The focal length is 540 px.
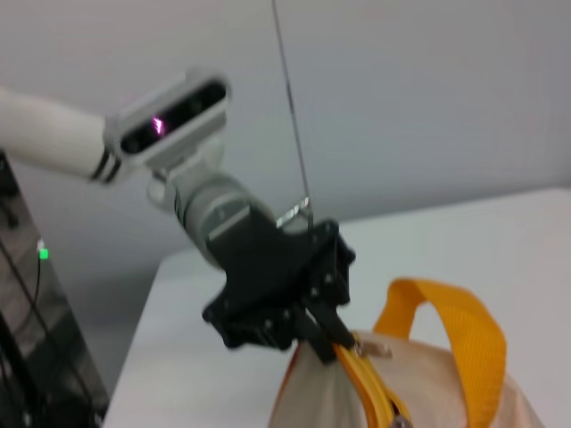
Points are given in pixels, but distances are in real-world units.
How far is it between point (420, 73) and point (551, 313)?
1.198 ft

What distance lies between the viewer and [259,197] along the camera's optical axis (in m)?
0.831

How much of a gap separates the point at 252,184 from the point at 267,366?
0.347 m

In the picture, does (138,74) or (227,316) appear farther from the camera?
(138,74)

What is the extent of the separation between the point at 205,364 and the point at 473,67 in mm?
518

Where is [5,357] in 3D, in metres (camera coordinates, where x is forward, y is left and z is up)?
(1.291, 0.676, -0.336)

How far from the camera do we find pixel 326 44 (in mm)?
730

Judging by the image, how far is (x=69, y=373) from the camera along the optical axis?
163.4 cm

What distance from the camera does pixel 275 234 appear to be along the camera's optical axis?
34.3cm

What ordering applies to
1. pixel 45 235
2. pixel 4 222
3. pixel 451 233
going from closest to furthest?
pixel 451 233
pixel 45 235
pixel 4 222

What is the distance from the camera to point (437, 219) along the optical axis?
0.745 m

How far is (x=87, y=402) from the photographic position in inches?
57.55

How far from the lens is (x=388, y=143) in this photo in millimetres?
789

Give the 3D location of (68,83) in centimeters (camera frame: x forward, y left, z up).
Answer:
(74.5, 30.5, 18.1)

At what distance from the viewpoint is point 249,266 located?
33.3 centimetres

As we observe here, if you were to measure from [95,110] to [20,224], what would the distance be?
252.3cm

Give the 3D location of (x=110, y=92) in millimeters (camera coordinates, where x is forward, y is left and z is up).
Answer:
(754, 251, 171)

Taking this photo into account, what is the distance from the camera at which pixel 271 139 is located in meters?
0.791

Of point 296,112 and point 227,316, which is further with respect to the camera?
point 296,112

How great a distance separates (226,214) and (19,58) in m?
0.524

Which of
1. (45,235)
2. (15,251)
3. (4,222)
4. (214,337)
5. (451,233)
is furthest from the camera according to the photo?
(4,222)

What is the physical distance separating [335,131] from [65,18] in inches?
15.31

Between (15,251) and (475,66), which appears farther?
(15,251)
